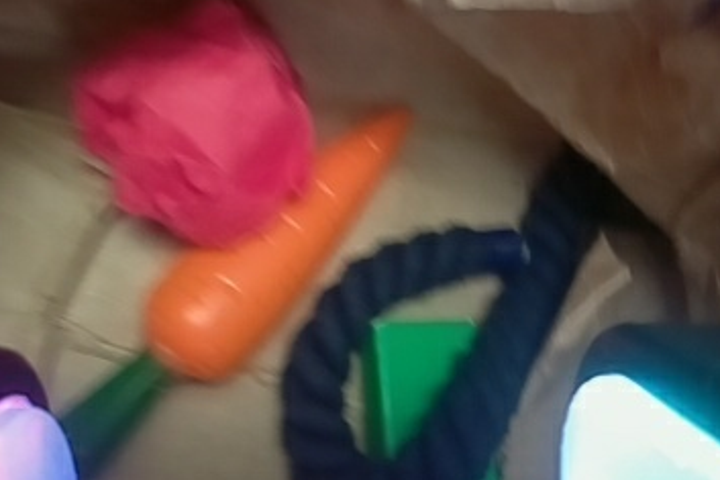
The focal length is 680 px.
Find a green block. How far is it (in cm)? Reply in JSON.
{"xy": [408, 362], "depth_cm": 17.1}
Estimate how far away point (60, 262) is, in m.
0.175
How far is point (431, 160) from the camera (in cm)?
20.1
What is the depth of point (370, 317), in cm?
17.4
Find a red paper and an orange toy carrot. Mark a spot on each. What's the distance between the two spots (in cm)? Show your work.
Red paper: pixel (194, 115), depth ≈ 14.2 cm
Orange toy carrot: pixel (217, 305), depth ≈ 15.7 cm
Offset across the image ≈ 4.3 cm
Depth offset = 15.7 - 14.2 = 1.5 cm
Total distance = √(offset across the image² + depth offset²) = √(4.3² + 1.5²) = 4.6 cm
